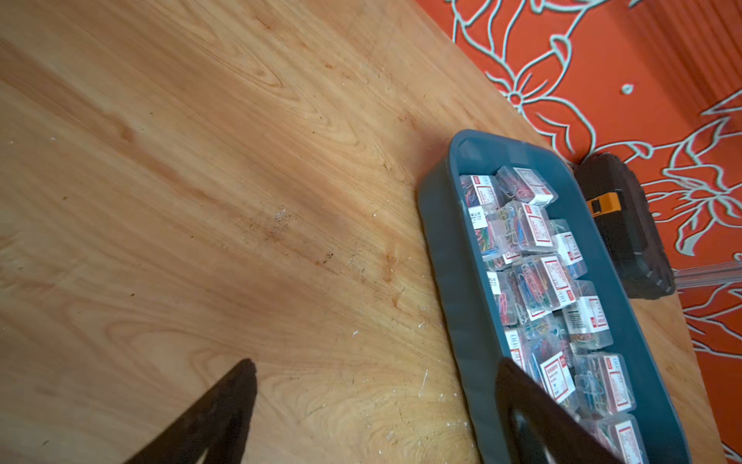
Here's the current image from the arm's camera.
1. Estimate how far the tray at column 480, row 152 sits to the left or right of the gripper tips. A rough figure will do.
12cm to the right
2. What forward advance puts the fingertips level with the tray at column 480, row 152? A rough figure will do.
23cm
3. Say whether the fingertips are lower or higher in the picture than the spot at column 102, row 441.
higher
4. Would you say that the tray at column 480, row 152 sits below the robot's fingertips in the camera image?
no
